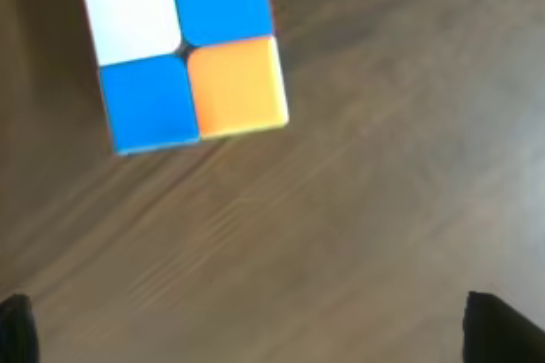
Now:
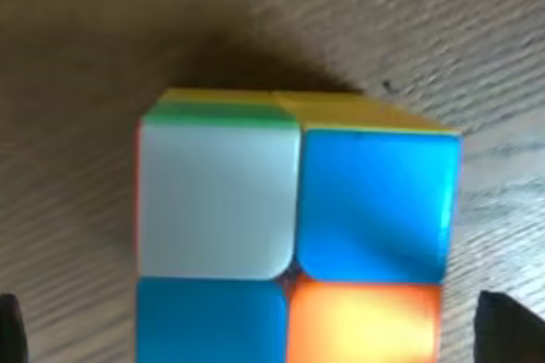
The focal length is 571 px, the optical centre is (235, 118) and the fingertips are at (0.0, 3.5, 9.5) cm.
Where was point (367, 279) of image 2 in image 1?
[227, 40]
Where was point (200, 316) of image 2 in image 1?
[138, 82]
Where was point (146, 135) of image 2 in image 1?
out of view
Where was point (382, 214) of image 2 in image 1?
[226, 0]
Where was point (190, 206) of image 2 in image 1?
[117, 19]
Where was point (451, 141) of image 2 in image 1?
out of view
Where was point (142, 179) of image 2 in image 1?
[89, 11]
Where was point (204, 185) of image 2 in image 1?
[122, 5]
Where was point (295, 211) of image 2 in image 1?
[175, 9]
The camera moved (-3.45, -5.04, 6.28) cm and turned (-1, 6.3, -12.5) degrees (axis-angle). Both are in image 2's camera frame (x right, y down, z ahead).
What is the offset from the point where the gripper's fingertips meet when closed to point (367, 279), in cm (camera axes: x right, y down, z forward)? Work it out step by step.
In image 1: (227, 40)
Lens distortion: small
Without the rotation = (227, 40) rotated by (1, -6.3, 12.5) degrees = (183, 23)
Parallax in y = 23 - 279 = -256 px
Pixels from centre = 23 - 118 = -95 px
Depth = (focal length * move down - pixels from centre * move ahead) / parallax = (571 * (-5.04) - (-95) * 6.28) / (-256) = (-2877.84 - (-596.6)) / (-256) = -2281.24 / (-256) = 8.9 cm
Right of the camera = (x - centre x) * depth / focal length = (367 - 235) * 8.9 / 571 = 2.1 cm
Down from the camera = (y - centre y) * depth / focal length = (279 - 118) * 8.9 / 571 = 2.5 cm
Offset = (right, down, depth) - fingertips = (2.1, 2.5, 8.9) - (0.0, 3.5, 9.5) = (2.1, -1.0, -0.6) cm
Is that point where the fingertips would close? maybe
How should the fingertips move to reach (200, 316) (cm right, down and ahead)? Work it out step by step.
In image 1: (138, 82)
Lens distortion: small
Without the rotation = (138, 82) rotated by (1, -6.3, 12.5) degrees = (84, 43)
Parallax in y = 43 - 316 = -273 px
Pixels from centre = 43 - 118 = -75 px
Depth = (focal length * move down - pixels from centre * move ahead) / parallax = (571 * (-5.04) - (-75) * 6.28) / (-273) = (-2877.84 - (-471)) / (-273) = -2406.84 / (-273) = 8.8 cm
Right of the camera = (x - centre x) * depth / focal length = (200 - 235) * 8.8 / 571 = -0.5 cm
Down from the camera = (y - centre y) * depth / focal length = (316 - 118) * 8.8 / 571 = 3.1 cm
Offset = (right, down, depth) - fingertips = (-0.5, 3.1, 8.8) - (0.0, 3.5, 9.5) = (-0.5, -0.4, -0.7) cm
Is that point where the fingertips would close? yes
